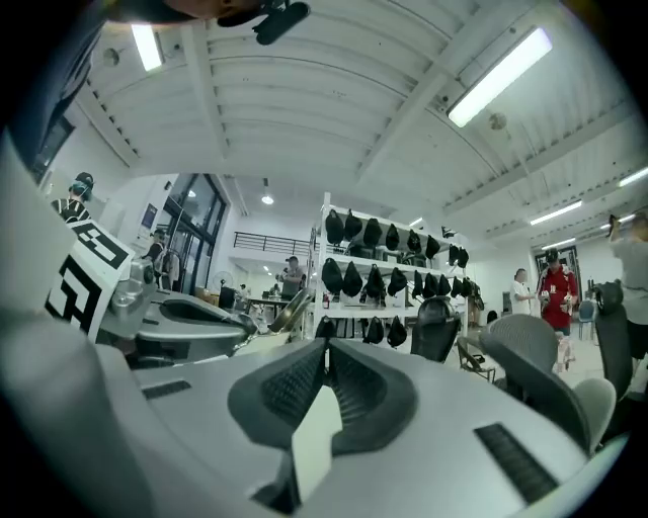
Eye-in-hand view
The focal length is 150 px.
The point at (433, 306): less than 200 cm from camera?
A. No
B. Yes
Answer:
B. Yes
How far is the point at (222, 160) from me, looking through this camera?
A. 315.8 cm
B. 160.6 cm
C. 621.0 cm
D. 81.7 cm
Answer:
B. 160.6 cm
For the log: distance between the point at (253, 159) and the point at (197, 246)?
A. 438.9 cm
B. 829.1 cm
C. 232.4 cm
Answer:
A. 438.9 cm
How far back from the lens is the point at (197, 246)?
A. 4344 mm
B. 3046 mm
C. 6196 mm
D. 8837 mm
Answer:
A. 4344 mm
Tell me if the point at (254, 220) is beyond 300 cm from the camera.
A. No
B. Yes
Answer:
B. Yes
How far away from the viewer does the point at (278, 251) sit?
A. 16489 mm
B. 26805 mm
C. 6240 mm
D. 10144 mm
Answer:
C. 6240 mm
